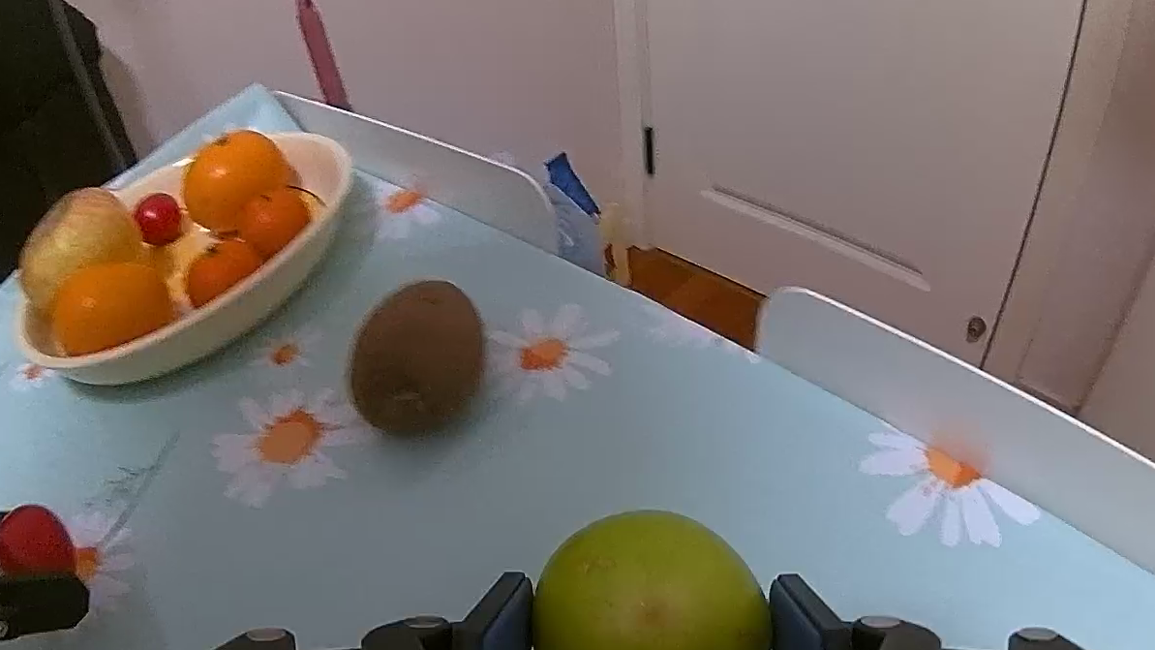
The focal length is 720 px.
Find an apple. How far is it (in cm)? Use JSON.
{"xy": [649, 615], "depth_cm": 12.0}
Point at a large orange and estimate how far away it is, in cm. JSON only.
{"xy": [240, 165], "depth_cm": 31.4}
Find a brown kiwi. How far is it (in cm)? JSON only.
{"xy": [418, 353], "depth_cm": 23.0}
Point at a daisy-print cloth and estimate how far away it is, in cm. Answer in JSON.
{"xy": [225, 497], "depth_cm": 22.9}
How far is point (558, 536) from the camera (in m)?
0.217
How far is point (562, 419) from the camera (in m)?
0.247
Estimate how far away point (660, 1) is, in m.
1.152
